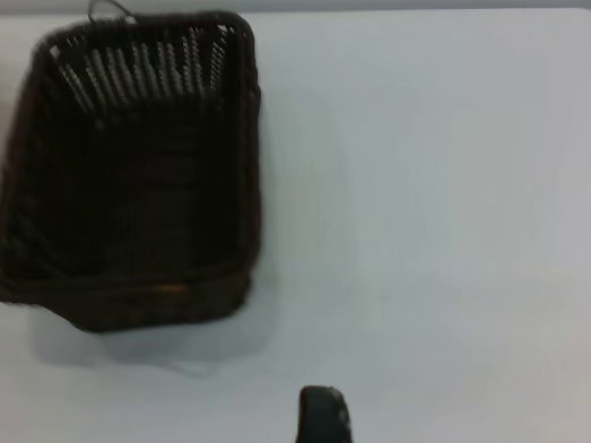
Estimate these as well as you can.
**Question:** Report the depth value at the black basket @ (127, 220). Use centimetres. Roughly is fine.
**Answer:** 59 cm

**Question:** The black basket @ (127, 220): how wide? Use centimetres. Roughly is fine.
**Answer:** 19 cm

